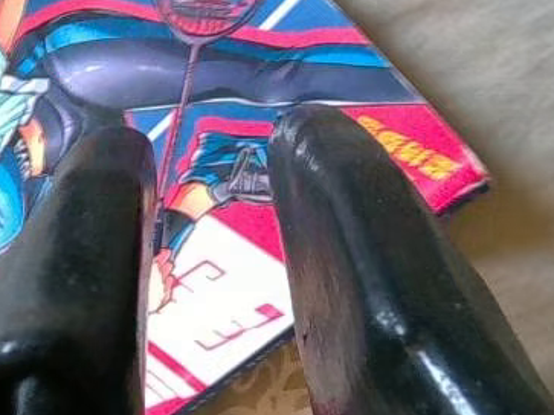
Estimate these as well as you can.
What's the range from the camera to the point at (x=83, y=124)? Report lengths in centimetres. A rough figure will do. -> 19 centimetres
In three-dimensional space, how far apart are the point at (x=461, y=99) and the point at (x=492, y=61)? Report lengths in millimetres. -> 12 millimetres
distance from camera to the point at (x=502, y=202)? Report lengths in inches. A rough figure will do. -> 6 inches
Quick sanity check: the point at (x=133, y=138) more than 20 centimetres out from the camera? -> No
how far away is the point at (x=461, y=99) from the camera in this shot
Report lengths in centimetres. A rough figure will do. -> 16 centimetres
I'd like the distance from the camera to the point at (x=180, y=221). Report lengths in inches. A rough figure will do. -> 7 inches
